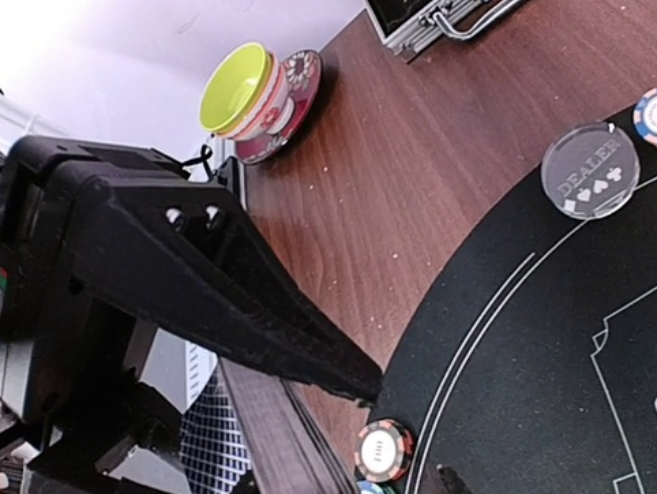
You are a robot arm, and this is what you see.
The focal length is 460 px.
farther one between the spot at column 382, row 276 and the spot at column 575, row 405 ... The spot at column 382, row 276
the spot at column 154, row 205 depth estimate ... 99 mm
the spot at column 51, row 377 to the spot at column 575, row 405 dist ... 225 mm
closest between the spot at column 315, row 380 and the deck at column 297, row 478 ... The deck at column 297, row 478
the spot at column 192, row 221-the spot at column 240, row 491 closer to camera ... The spot at column 240, row 491
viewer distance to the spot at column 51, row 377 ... 105 mm
